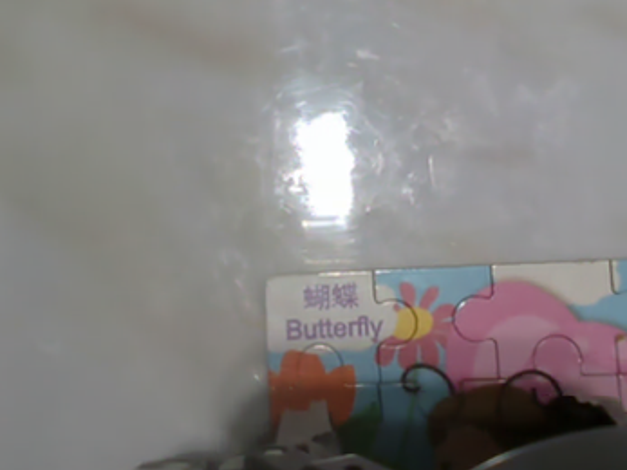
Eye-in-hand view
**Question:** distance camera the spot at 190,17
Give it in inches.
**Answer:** 8.8 in

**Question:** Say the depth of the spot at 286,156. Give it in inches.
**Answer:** 8.7 in

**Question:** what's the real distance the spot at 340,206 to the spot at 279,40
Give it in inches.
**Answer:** 1.9 in

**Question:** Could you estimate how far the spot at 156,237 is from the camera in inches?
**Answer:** 8.6 in

